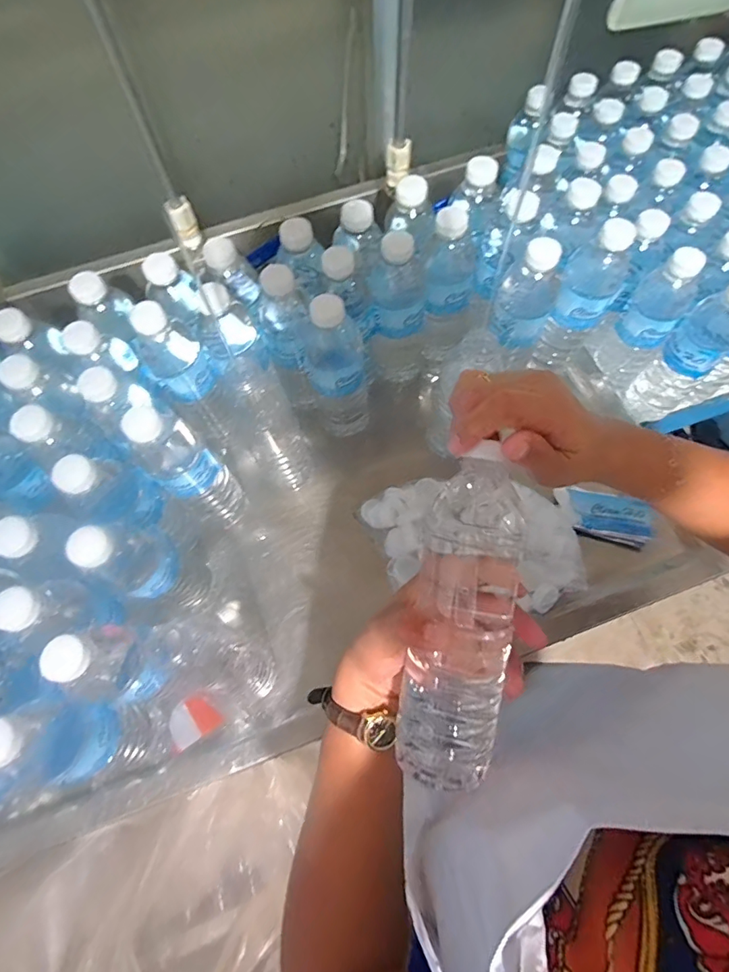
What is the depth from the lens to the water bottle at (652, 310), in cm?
55.9
